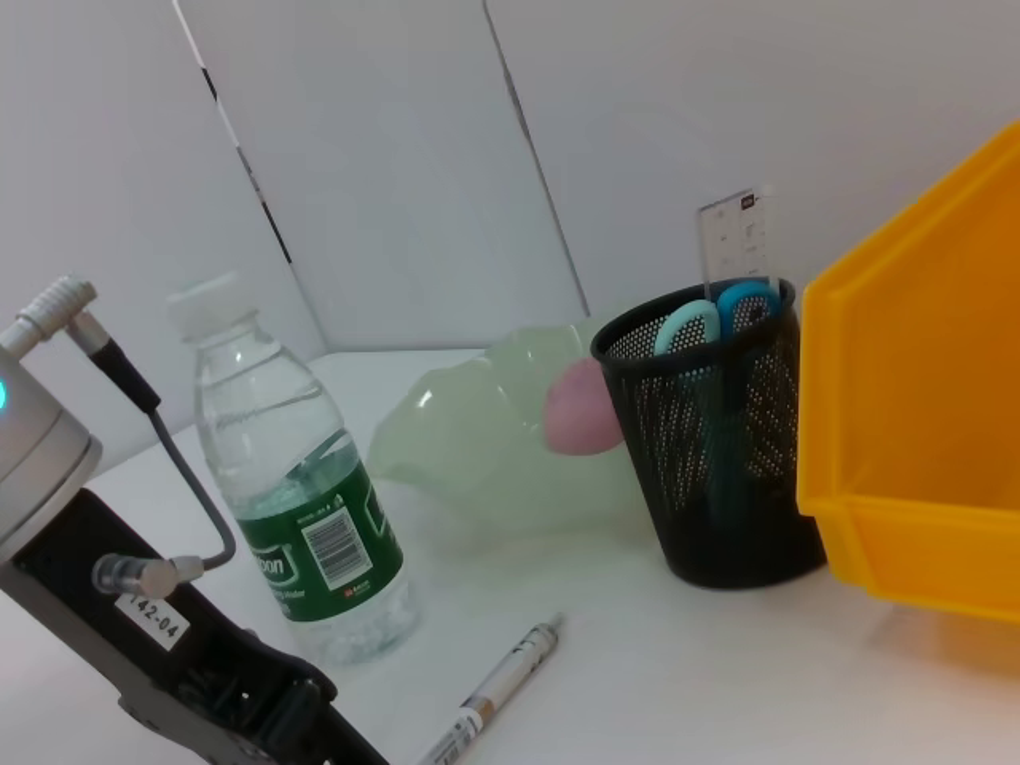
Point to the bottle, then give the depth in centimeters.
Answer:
(295, 480), 40.4 cm
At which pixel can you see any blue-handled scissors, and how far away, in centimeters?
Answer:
(729, 298), 35.1 cm
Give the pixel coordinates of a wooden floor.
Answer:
This photo doesn't show any wooden floor.
